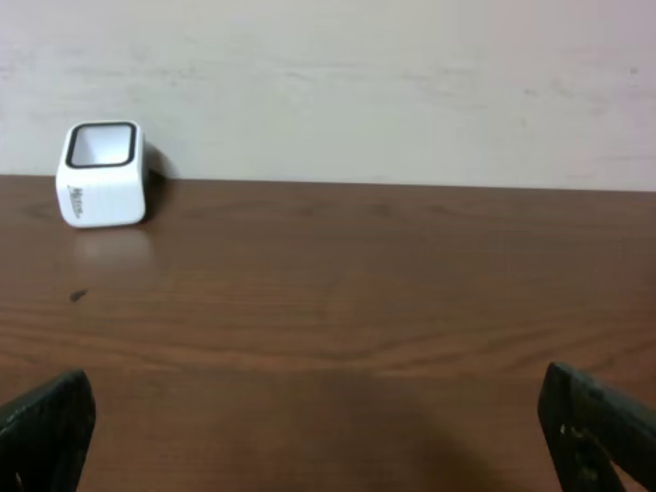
Question: Depth order question: does point <33, 55> come after point <64, 170> going away from the camera? Answer in JSON.
Answer: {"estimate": true}

Question: Distance of point <429, 422> from the lens, in centimetres? Answer in JSON.
Answer: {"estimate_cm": 28.4}

Question: distance from camera to point <192, 198>, in centimetres? Answer in JSON.
Answer: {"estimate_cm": 55.2}

